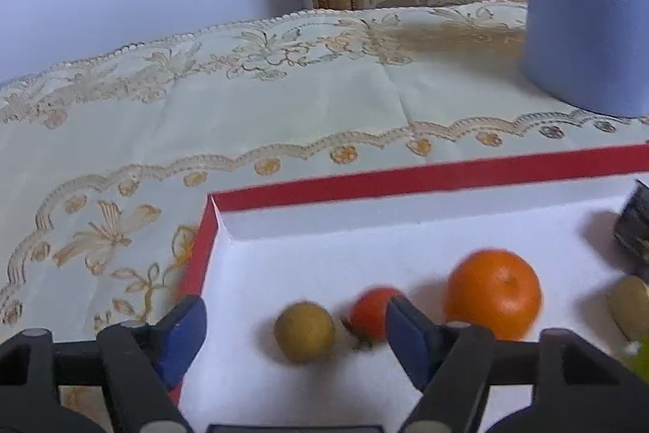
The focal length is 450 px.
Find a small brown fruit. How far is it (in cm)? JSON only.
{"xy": [303, 332], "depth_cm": 17.9}
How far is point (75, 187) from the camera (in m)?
0.330
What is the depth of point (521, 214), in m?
0.231
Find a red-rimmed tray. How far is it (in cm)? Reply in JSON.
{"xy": [430, 177], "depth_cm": 22.8}
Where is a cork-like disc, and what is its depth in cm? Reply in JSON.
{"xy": [633, 307], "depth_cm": 15.4}
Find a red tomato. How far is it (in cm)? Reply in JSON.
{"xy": [373, 310], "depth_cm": 17.9}
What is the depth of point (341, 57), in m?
0.426
